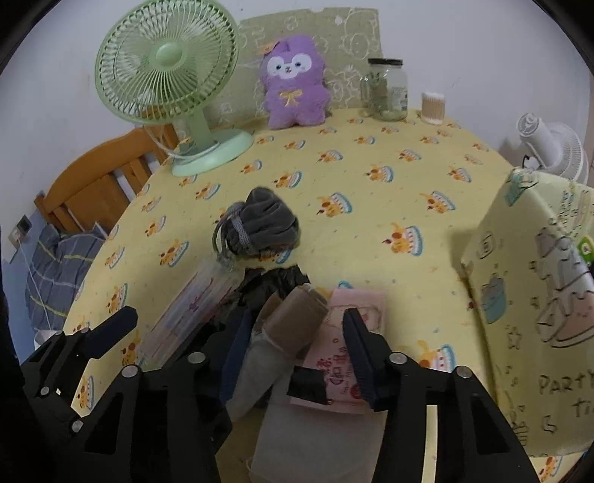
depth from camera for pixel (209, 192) Around 30.6 centimetres.
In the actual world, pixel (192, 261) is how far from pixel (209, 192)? Around 12.9 centimetres.
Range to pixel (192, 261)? Around 21.4 centimetres.
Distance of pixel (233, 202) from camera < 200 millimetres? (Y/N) N.
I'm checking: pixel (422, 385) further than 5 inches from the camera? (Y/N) N.
